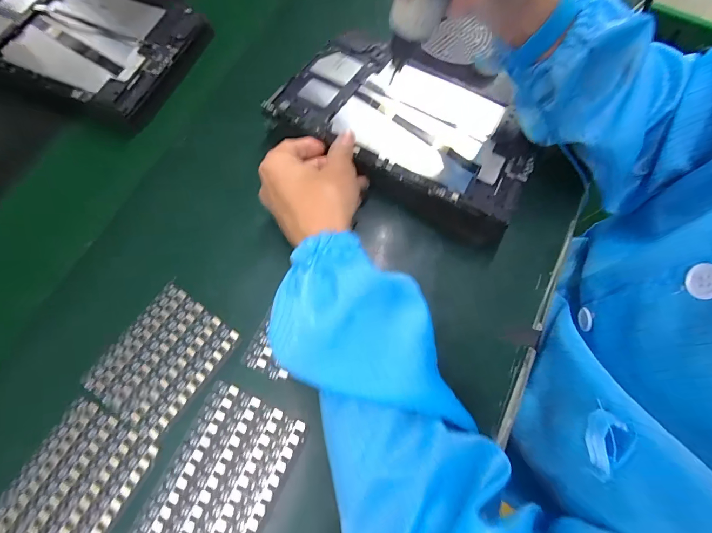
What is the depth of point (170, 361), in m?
0.288
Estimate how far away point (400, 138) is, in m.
0.331
